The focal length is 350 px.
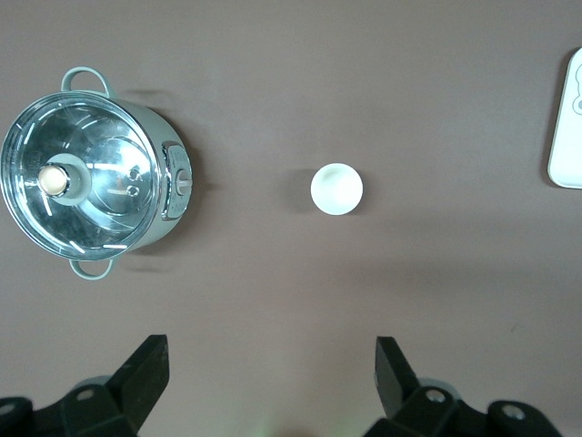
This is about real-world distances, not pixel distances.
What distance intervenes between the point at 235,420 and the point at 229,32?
0.716 metres

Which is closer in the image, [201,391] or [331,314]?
[331,314]

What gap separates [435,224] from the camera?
1.988 feet

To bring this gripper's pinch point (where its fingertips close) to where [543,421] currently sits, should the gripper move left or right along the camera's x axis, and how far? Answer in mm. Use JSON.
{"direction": "right", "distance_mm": 77}

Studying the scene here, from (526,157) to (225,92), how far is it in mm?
516

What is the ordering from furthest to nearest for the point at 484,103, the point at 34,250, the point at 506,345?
the point at 34,250
the point at 506,345
the point at 484,103

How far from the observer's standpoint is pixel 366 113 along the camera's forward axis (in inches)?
23.11

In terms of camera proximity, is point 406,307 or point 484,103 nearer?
point 484,103

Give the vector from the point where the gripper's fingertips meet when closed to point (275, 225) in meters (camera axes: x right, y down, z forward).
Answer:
(-0.021, -0.057, 0.464)

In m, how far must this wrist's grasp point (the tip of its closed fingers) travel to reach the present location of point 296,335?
0.514

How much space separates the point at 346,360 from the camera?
656 mm

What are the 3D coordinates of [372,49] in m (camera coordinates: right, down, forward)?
(0.128, -0.281, 0.571)

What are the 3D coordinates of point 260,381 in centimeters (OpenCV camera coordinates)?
(-6.4, 30.7, 67.7)

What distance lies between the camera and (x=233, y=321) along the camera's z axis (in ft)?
2.172

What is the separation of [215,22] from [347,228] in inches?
16.25

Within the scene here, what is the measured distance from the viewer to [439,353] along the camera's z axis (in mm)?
640

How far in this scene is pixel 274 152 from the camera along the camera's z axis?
1.997 ft

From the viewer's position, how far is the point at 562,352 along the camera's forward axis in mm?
622

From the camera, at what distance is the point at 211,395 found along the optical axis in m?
0.689

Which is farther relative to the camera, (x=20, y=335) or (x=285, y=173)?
(x=20, y=335)

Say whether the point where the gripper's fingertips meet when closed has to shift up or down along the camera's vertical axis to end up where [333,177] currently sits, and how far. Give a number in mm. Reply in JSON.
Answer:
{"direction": "up", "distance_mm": 136}

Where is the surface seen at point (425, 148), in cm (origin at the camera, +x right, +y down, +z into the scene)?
(22.0, -12.3, 58.8)

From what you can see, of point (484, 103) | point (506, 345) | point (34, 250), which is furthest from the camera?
point (34, 250)

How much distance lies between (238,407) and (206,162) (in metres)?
0.475

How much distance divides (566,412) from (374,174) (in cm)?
55.9

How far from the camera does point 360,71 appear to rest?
57.7 cm
